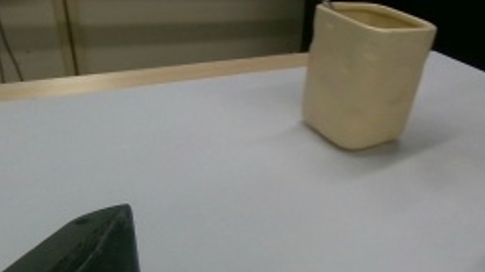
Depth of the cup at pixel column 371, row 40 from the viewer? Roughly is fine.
Approximately 31 centimeters.

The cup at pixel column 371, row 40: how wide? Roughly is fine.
It measures about 10 centimeters.

